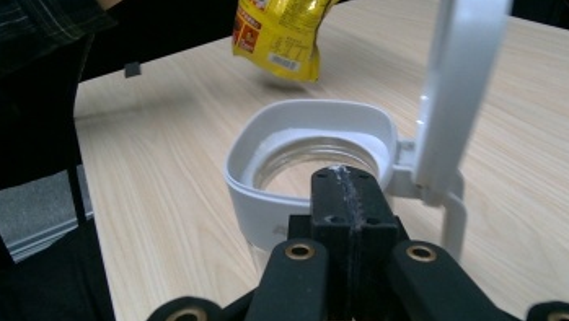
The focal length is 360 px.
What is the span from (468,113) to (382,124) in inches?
3.38

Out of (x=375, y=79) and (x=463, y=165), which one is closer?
(x=463, y=165)

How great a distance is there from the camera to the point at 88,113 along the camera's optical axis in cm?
44.1

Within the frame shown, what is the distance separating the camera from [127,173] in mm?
337

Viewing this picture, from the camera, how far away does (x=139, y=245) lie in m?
0.27

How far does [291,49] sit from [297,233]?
0.31m

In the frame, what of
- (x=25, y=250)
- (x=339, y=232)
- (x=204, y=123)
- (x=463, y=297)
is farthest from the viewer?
(x=25, y=250)

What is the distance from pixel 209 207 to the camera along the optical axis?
286mm

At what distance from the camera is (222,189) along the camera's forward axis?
301 millimetres

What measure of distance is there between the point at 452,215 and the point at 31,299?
36.8cm

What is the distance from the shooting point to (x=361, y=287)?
7.7 centimetres

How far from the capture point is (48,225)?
1.26 metres

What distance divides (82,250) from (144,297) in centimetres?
17.6

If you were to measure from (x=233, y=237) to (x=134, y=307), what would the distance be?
0.250 ft

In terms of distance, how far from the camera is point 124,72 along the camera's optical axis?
518mm

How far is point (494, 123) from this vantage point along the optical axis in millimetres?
321

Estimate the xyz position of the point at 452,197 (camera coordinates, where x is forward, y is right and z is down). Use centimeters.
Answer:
(14.3, 7.0, 1.6)

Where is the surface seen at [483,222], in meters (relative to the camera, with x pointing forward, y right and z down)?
(0.237, 0.138, 0.043)

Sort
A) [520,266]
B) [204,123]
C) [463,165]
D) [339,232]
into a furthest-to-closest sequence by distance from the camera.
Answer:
[204,123] > [463,165] > [520,266] > [339,232]

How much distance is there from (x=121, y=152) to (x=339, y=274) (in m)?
0.34

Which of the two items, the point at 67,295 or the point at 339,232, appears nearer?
the point at 339,232

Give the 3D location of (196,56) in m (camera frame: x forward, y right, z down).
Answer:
(0.538, -0.130, -0.155)
